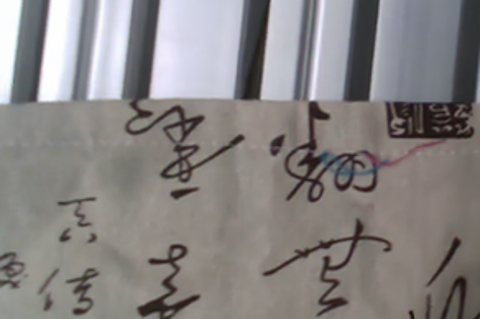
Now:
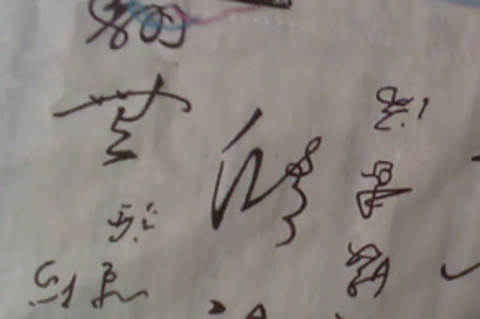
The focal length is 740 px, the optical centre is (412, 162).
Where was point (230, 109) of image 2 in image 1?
[429, 242]
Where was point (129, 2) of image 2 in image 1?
[321, 155]
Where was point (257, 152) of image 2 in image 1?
[460, 280]
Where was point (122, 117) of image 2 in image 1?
[329, 266]
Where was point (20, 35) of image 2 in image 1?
[222, 202]
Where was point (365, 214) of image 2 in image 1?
out of view
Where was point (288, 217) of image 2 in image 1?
out of view
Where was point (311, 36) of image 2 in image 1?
out of view
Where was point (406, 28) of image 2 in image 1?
out of view
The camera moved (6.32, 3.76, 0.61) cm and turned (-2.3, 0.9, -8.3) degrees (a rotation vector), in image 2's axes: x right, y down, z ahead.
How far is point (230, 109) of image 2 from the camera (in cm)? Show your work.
Match in image 1: (429, 242)
Lens distortion: small
With the camera's turn undone = (429, 242) rotated by (2.3, -0.9, 8.3) degrees = (408, 213)
Parallax in x = 408 − 230 = 178 px
Pixels from centre = 408 − 412 = -4 px
Depth = (focal length × move right − pixels from centre × move ahead) ÷ parallax = (740 × 6.32 − (-4) × 0.61) ÷ 178 = (4676.8 − (-2.44)) ÷ 178 = 4679.24 ÷ 178 = 26.3 cm
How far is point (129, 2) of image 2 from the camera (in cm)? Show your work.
Match in image 1: (321, 155)
Lens distortion: small
With the camera's turn undone = (321, 155) rotated by (2.3, -0.9, 8.3) degrees = (313, 111)
Parallax in x = 313 − 129 = 184 px
Pixels from centre = 313 − 412 = -99 px
Depth = (focal length × move right − pixels from centre × move ahead) ÷ parallax = (740 × 6.32 − (-99) × 0.61) ÷ 184 = (4676.8 − (-60.39)) ÷ 184 = 4737.19 ÷ 184 = 25.7 cm
